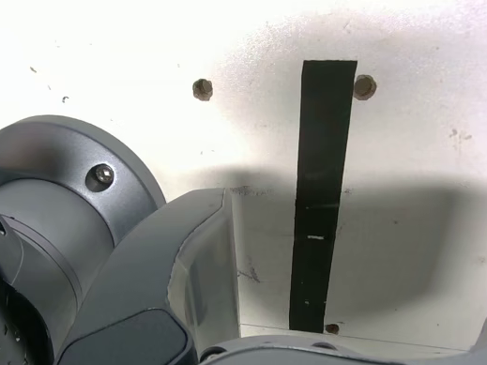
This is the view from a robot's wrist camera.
Q: How far is the thin black tape strip at x=319, y=188 from where the picture was taken?
A: 0.167 metres
Q: How far should the jaws open to grab the thin black tape strip at x=319, y=188?
A: 0.020 metres
